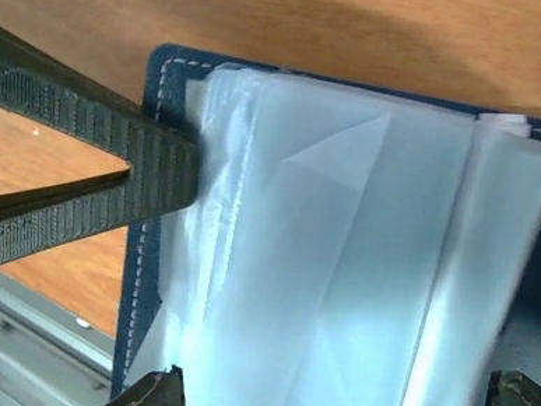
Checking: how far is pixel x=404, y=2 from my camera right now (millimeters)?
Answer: 149 millimeters
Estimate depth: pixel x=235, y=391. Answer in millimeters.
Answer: 136 millimeters
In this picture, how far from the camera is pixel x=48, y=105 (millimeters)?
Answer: 117 millimeters
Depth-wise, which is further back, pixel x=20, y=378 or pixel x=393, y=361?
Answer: pixel x=20, y=378
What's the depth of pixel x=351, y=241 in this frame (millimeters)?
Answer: 130 millimeters
